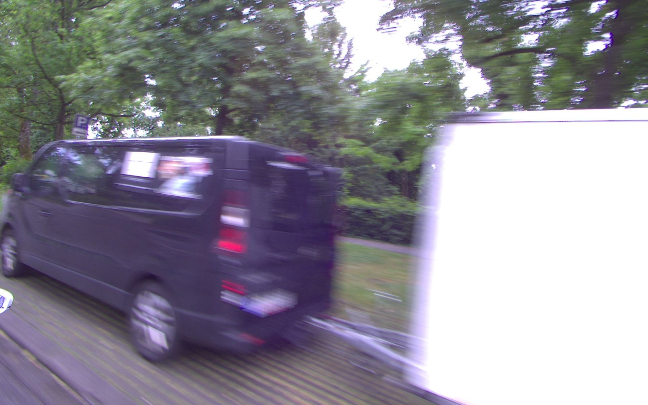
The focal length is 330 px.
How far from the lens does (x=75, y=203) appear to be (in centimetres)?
367

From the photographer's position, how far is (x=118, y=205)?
317 cm

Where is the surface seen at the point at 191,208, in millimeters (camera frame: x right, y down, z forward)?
(-1073, -22, 2662)

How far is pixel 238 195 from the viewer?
2.49 meters

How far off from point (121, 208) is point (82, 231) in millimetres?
745

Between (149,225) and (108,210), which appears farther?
(108,210)

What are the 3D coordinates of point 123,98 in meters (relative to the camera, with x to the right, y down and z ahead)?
(-5.13, -2.77, 8.44)

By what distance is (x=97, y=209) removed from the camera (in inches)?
134

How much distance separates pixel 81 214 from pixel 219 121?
23.9 feet

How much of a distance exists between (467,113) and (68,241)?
4.17 m

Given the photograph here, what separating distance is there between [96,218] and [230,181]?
74.6 inches

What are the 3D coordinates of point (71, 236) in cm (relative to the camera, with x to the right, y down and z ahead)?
(-280, 26, 368)

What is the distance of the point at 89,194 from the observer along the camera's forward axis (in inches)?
135

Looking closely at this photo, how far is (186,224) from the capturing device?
2607 mm

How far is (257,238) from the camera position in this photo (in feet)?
8.78

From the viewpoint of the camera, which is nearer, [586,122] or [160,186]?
[586,122]

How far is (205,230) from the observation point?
101 inches

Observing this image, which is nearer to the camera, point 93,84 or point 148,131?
point 93,84

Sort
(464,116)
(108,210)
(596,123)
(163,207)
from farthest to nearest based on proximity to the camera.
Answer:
(108,210), (163,207), (464,116), (596,123)

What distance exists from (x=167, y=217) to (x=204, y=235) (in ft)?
1.48

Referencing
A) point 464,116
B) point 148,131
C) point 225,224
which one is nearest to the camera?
point 464,116

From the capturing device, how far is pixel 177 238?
2.66 meters

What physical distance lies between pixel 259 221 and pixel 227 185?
0.35m
